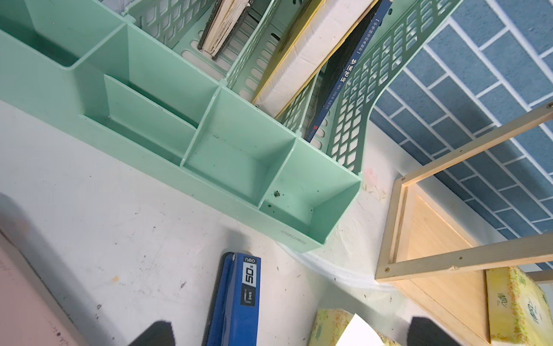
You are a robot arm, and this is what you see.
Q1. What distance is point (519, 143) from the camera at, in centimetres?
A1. It's about 41.5 centimetres away.

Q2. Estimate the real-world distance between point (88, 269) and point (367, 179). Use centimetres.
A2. That's roughly 36.0 centimetres.

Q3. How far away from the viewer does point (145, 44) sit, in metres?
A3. I'd estimate 0.211 metres.

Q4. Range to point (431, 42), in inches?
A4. It's roughly 14.7 inches from the lens.

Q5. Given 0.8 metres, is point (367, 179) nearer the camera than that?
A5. yes

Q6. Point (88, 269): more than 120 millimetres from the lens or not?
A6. yes

